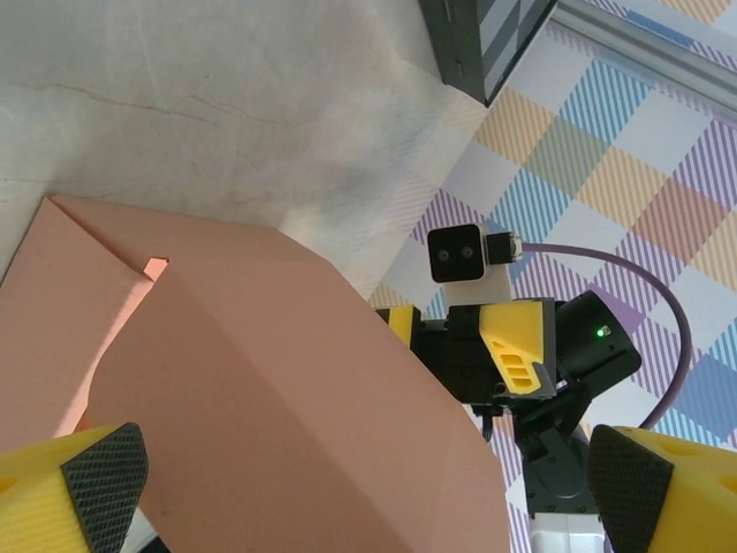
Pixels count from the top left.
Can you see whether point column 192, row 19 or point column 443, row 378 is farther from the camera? point column 443, row 378
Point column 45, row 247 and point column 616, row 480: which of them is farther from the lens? point column 45, row 247
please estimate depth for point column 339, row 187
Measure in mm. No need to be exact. 314
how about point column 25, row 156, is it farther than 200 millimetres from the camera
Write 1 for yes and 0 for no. 0
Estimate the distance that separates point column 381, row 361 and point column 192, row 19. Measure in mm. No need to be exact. 138
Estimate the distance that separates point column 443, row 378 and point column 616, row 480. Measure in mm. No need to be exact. 234
